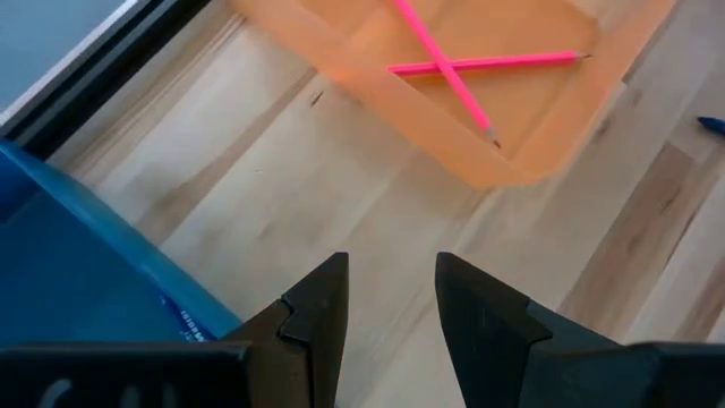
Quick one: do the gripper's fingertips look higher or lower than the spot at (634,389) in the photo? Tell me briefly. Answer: In the photo, the gripper's fingertips appear higher than the spot at (634,389).
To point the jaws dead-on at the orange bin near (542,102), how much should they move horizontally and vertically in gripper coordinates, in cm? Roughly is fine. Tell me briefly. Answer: Go 12 cm to the right and 4 cm up.
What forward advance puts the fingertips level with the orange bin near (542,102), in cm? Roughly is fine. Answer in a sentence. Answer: To be level with the orange bin near (542,102), the gripper must still advance 18 cm.
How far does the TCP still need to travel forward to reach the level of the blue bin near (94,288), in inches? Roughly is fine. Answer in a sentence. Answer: The remaining forward travel before the fingers are even with the blue bin near (94,288) is 4 in.
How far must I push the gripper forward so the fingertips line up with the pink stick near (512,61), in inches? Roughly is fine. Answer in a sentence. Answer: Looking down the gripper's axis, the fingertips are behind the pink stick near (512,61) by 7 in.
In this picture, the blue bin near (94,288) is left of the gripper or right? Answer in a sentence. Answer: The blue bin near (94,288) is positioned to the gripper's left.
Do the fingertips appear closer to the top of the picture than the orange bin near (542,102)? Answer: No.
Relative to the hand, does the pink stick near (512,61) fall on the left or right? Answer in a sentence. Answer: The lateral correction needed for the pink stick near (512,61) is to the right.
